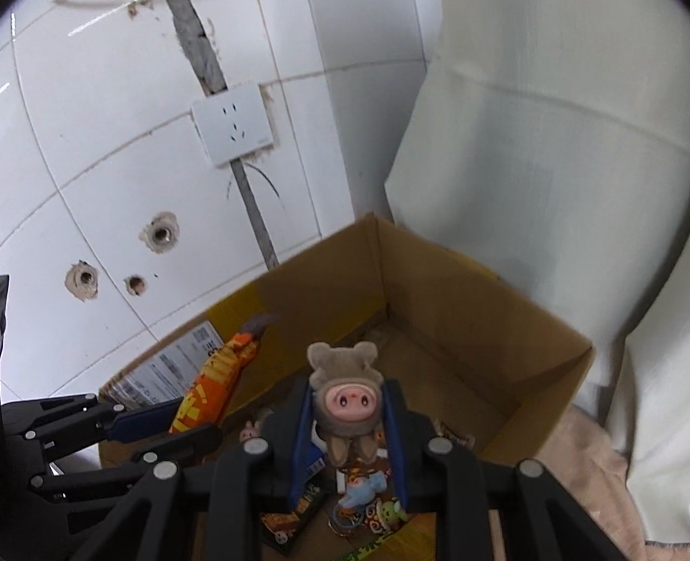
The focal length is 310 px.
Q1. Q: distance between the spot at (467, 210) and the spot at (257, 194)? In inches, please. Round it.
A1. 11 inches

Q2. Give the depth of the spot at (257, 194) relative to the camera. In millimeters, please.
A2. 390 millimeters

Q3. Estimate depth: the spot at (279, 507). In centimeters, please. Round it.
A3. 6 centimeters

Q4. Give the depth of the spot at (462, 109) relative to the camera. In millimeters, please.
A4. 149 millimeters

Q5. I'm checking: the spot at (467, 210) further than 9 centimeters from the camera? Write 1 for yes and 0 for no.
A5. 1

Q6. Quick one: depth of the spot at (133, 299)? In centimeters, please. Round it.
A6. 35 centimeters

